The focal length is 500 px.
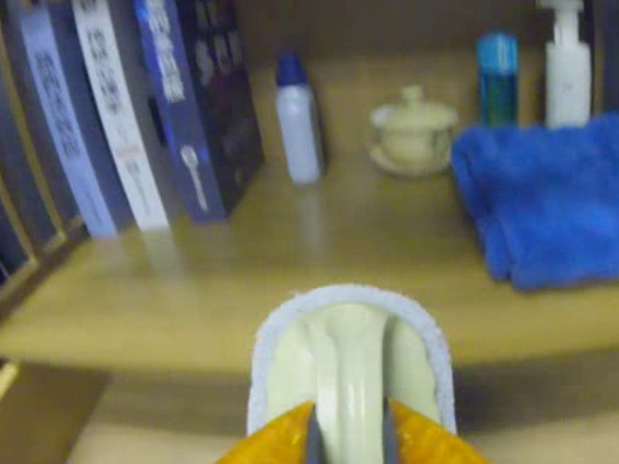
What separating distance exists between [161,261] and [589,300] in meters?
0.306

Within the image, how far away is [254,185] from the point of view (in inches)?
19.22

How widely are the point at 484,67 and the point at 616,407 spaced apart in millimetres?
345

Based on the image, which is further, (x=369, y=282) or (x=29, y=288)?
(x=29, y=288)

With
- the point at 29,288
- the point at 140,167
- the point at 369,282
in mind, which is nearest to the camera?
the point at 369,282

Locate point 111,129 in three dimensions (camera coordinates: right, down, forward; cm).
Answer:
(-17.0, -9.8, 39.2)

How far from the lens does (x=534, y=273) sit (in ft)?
0.874

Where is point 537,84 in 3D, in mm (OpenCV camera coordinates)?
(243, -183, 472)

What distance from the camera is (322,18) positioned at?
0.467 m

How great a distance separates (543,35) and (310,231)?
0.346m

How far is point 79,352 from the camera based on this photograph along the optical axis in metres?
0.289

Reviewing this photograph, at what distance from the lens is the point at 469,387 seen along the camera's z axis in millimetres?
351

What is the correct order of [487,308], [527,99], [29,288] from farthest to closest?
1. [527,99]
2. [29,288]
3. [487,308]

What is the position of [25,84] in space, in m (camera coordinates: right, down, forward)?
(-0.248, -0.143, 0.360)

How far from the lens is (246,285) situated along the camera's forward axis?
0.332 meters

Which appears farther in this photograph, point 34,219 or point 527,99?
point 527,99

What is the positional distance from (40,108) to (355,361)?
1.254 feet

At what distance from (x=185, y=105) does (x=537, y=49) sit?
36.4 cm

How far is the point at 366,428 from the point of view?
126 mm

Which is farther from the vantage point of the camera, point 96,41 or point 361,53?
point 361,53

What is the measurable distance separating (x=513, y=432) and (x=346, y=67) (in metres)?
0.422

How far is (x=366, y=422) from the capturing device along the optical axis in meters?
0.127

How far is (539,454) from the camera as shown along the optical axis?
11.11 inches
